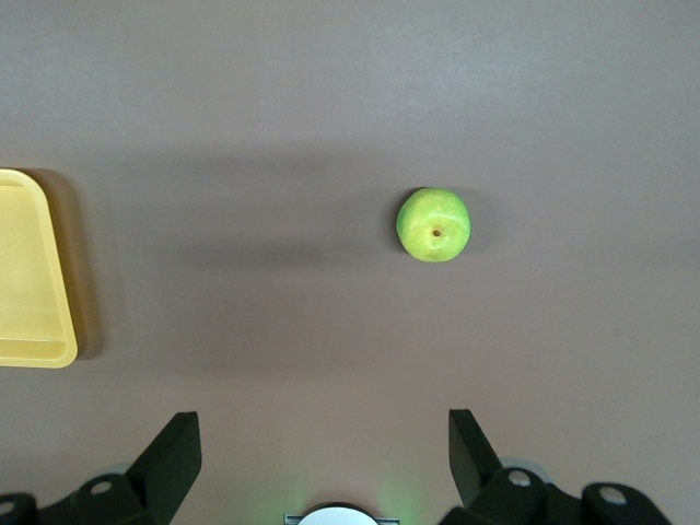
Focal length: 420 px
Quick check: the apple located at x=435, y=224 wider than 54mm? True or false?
True.
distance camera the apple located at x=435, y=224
The camera is 44.3cm from the apple located at x=435, y=224.
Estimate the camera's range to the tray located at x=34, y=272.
Its depth is about 54.5cm.
